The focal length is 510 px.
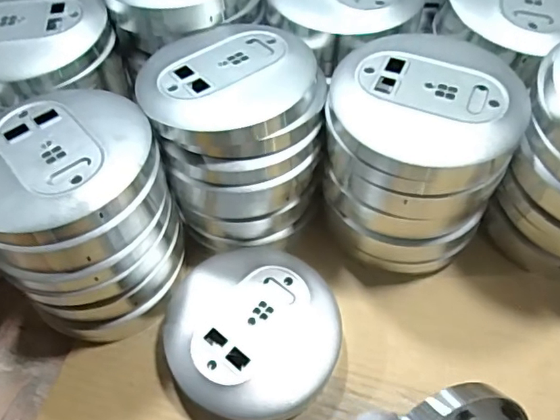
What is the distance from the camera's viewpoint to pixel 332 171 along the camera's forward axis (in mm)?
398

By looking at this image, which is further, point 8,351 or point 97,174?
point 8,351

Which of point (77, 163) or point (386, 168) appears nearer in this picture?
point (77, 163)

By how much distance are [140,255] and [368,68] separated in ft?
0.709

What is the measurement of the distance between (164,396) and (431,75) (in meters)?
0.312

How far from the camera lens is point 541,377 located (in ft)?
1.316

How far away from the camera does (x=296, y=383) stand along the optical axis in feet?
1.209

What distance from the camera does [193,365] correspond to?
1.214 feet

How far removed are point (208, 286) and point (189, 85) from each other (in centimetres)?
15.7

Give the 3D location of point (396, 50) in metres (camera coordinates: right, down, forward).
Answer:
(0.087, -0.120, 0.386)

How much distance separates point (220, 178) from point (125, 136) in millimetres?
87

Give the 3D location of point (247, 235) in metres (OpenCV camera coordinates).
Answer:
(-0.029, 0.022, 0.447)

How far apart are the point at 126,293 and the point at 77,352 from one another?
74 mm

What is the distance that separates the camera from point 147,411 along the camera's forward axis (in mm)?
385

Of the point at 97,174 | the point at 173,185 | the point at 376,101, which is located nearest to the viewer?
the point at 97,174

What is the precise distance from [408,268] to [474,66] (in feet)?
0.567

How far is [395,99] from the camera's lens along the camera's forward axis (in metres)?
0.357

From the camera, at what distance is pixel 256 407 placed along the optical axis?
1.182 ft

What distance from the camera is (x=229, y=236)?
1.471 feet

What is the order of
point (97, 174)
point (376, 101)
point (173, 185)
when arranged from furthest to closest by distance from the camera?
point (173, 185)
point (376, 101)
point (97, 174)

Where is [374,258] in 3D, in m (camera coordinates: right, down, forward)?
(0.082, 0.042, 0.446)

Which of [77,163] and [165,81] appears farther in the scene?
[165,81]

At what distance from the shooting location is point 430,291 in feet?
1.445
